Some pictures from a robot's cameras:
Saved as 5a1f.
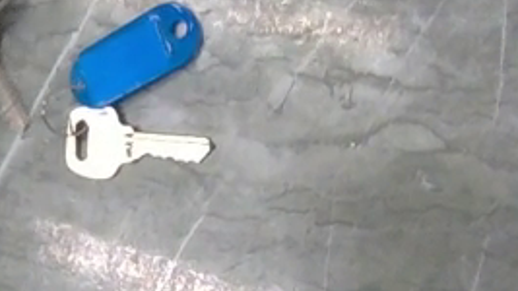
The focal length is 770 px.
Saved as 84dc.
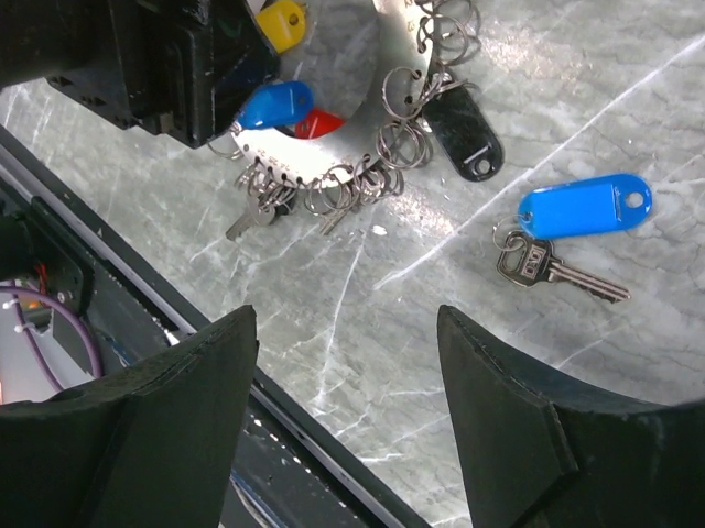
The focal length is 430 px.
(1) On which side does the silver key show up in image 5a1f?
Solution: left
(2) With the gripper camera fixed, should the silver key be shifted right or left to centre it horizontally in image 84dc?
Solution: left
